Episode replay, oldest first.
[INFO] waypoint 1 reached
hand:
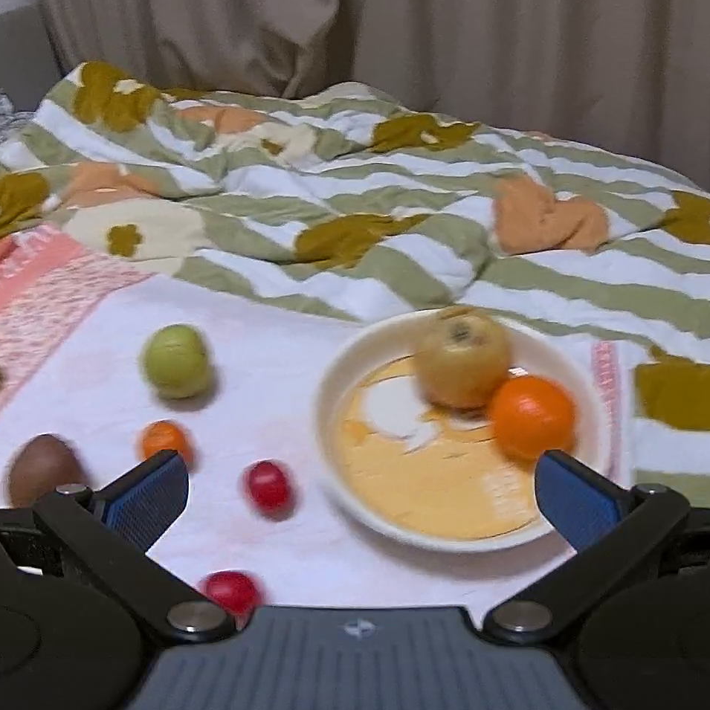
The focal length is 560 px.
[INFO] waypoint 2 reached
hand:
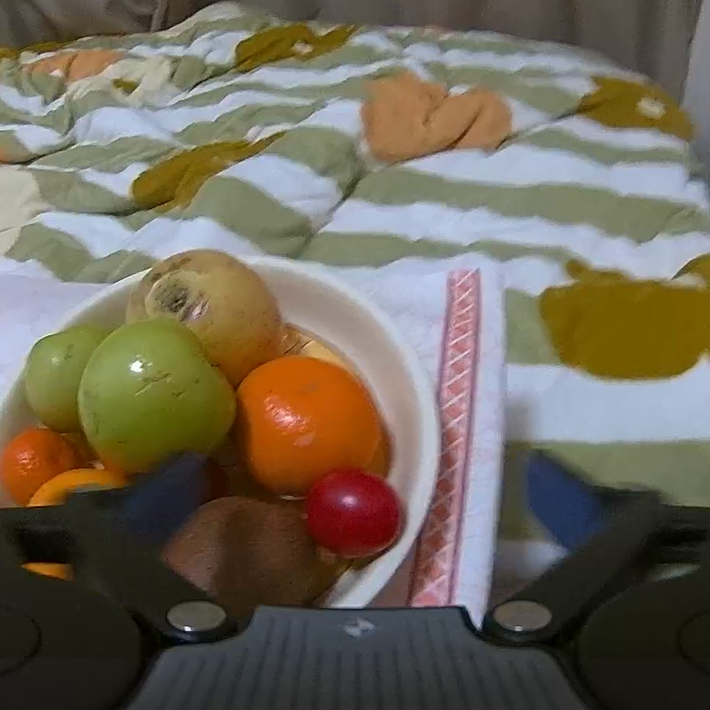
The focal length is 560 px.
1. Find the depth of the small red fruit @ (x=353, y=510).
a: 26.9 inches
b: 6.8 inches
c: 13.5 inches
b
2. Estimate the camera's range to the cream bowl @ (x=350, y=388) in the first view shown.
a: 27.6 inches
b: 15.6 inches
b
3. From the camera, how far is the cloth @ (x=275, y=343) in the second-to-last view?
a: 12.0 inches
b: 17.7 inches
b
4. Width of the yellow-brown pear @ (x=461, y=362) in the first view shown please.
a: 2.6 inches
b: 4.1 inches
a
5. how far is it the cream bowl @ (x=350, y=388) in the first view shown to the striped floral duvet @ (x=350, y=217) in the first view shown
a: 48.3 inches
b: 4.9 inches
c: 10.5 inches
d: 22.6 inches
d
